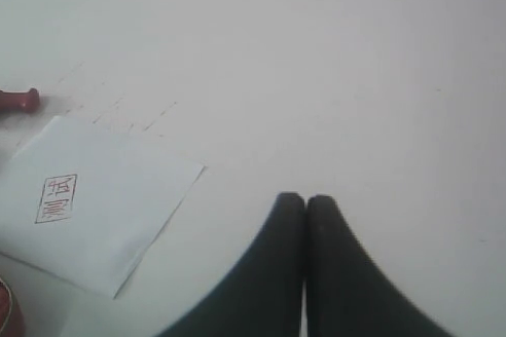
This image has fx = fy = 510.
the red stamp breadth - 22 millimetres
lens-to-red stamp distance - 331 millimetres
